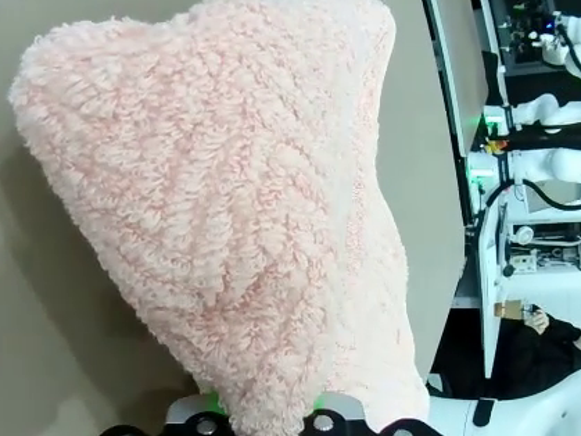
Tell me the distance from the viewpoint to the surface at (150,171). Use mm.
106 millimeters.

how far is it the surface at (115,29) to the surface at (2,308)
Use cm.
8.0 centimeters.

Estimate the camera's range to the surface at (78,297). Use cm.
14.5 centimeters.

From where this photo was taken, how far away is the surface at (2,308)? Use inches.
4.8 inches.

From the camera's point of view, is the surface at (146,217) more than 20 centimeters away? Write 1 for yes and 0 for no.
0

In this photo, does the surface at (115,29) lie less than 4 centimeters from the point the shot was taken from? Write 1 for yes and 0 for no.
0

